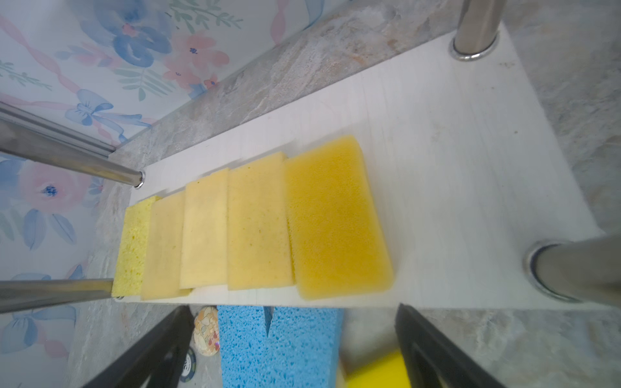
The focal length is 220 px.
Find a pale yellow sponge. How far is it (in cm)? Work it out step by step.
Position in the image: (339, 252)
Edge pixels: (314, 149), (348, 294)
Apparent size = sqrt((348 - 314)^2 + (294 - 149)^2) = 149 px
Physical size ≈ 10.9 cm
Depth = focal length * physical size / apparent size = 220 * 10.9 / 149 = 16.1 cm
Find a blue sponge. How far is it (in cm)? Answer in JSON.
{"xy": [289, 354], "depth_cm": 21.3}
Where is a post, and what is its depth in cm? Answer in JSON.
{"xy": [475, 41], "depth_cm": 16.0}
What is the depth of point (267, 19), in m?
0.37
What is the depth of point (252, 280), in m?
0.19
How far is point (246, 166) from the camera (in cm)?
22.9
